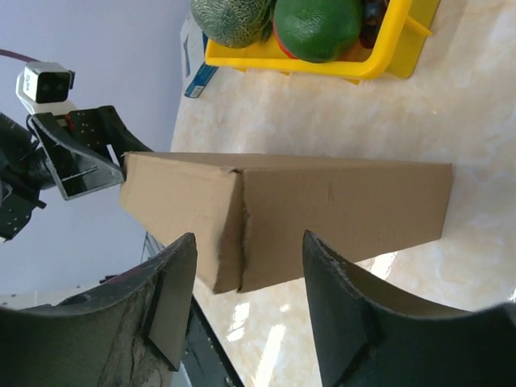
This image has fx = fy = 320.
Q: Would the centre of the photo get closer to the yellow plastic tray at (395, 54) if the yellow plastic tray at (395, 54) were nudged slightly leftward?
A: yes
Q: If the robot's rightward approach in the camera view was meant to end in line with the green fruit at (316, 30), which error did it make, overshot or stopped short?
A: stopped short
